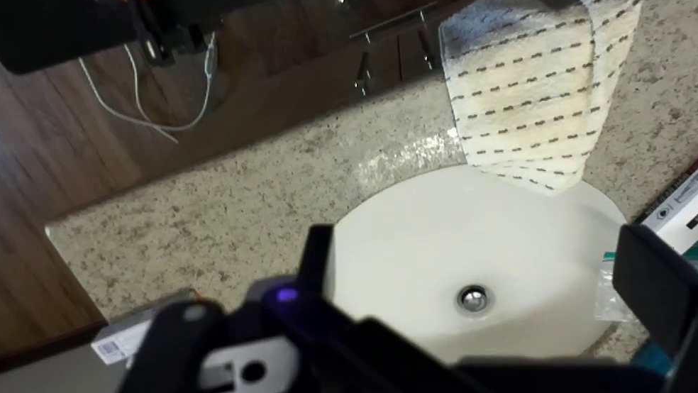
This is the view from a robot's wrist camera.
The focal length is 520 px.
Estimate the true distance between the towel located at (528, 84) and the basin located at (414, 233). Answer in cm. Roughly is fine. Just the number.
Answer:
26
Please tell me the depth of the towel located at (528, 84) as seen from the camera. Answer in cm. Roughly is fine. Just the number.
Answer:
50
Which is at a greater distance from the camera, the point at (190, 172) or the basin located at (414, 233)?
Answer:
basin located at (414, 233)
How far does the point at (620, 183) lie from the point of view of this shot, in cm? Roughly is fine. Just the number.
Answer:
55
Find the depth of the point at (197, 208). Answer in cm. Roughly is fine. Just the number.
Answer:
60
